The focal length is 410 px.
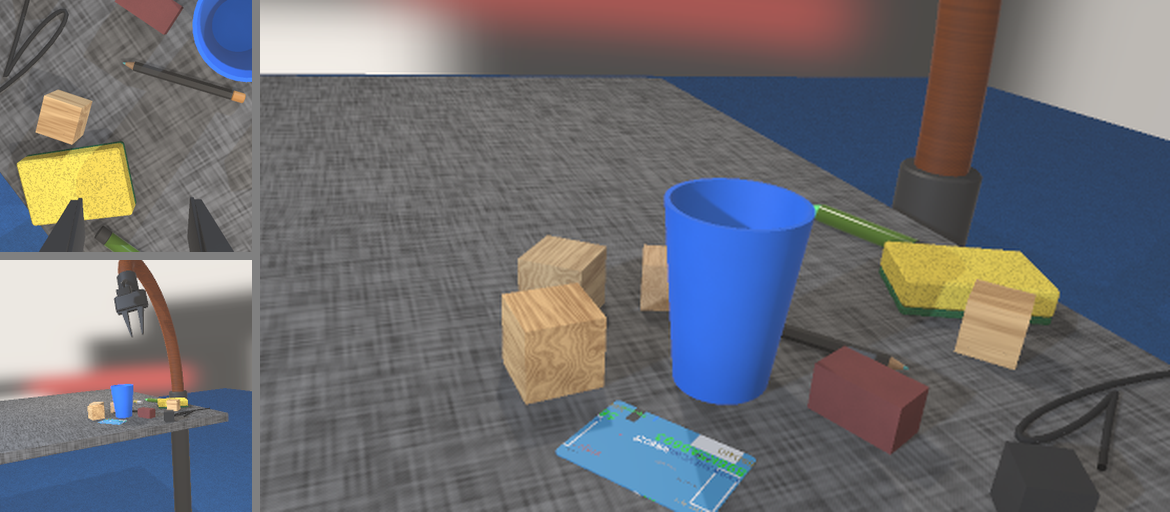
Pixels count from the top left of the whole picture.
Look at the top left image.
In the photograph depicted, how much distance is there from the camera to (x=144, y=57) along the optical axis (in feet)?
1.348

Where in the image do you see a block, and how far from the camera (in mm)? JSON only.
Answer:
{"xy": [154, 12], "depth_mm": 371}

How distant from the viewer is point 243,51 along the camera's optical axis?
38.7cm

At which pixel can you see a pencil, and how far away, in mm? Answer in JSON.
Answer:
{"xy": [187, 81], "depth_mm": 399}

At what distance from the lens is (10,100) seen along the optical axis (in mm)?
449

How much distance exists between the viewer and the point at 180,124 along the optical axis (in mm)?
420

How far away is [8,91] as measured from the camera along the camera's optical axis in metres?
0.447

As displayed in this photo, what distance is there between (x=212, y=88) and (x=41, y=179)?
0.199 m

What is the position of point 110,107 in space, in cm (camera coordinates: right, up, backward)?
(-1.6, 1.9, -43.0)

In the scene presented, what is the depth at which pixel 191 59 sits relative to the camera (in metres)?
0.403

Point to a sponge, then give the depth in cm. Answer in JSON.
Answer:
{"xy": [77, 178], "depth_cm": 42.5}

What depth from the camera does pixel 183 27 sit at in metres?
0.397

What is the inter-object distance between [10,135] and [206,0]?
10.47 inches

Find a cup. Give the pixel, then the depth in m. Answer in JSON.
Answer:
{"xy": [251, 35], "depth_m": 0.383}

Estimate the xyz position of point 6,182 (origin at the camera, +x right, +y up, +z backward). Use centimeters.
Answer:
(-37.9, -18.2, -132.4)

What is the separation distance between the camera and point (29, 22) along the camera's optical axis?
42.5 centimetres

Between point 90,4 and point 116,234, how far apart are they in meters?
0.248
